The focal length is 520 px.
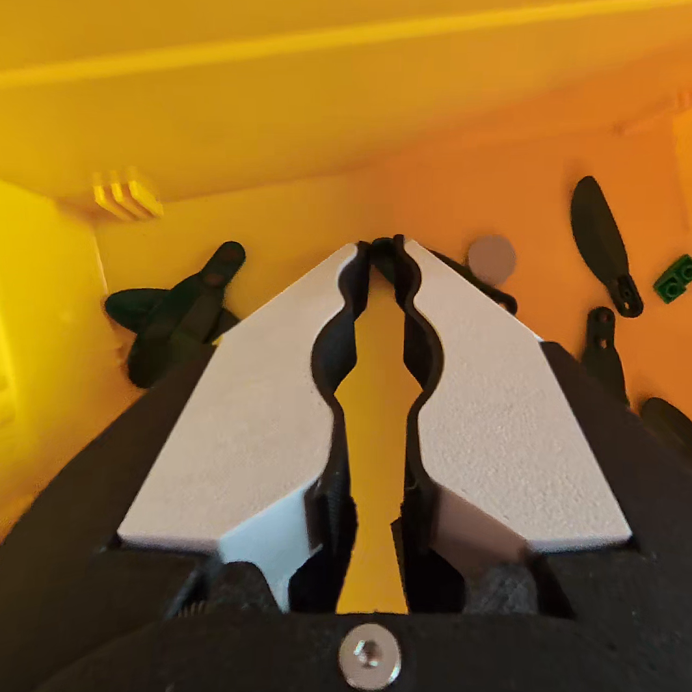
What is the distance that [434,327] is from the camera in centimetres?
9.9

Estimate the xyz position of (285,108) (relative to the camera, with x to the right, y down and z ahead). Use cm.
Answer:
(-1.1, -4.7, 9.8)

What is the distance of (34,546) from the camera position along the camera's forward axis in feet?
0.23

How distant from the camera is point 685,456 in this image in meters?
0.17

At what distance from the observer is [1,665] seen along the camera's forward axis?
0.197 ft

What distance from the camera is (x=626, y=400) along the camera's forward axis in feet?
0.53

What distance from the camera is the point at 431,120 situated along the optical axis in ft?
0.40

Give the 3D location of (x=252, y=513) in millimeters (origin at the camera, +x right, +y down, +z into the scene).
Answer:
(-11, 21, 71)

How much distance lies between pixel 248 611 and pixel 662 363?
0.16 m

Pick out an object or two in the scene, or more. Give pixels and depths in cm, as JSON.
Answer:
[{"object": "small bright green plate", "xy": [677, 279], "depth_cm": 16.2}, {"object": "grey round tile", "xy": [491, 257], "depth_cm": 15.7}]

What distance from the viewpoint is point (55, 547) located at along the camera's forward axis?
0.07m

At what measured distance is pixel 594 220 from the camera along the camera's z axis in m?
0.16
